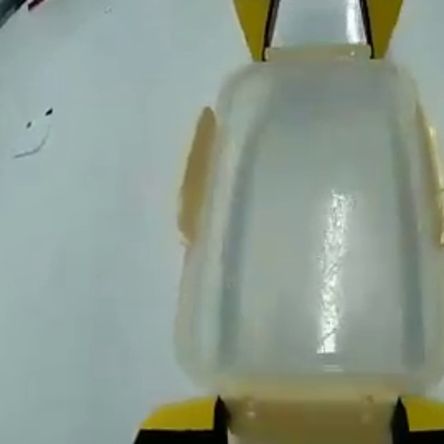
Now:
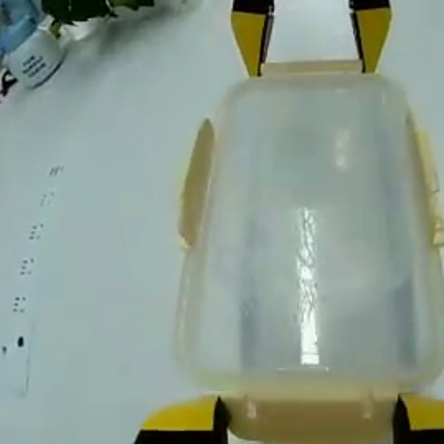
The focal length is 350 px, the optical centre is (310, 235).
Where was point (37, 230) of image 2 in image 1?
[84, 47]
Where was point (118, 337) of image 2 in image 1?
[144, 82]
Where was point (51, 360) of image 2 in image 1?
[74, 116]
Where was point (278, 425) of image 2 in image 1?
moved
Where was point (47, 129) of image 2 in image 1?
out of view
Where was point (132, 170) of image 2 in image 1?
[178, 1]
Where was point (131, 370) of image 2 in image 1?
[149, 99]
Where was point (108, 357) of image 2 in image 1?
[131, 96]
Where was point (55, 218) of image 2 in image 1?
[103, 36]
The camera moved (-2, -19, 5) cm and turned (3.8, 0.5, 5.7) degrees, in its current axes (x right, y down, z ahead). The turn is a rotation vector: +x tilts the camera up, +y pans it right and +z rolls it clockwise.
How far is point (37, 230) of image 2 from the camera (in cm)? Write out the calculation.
In image 1: (84, 47)
Lens distortion: too large to triangulate
Estimated depth ~ 30.3 cm
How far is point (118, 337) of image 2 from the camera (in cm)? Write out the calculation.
In image 1: (144, 82)
Lens distortion: too large to triangulate
Estimated depth ~ 23.8 cm
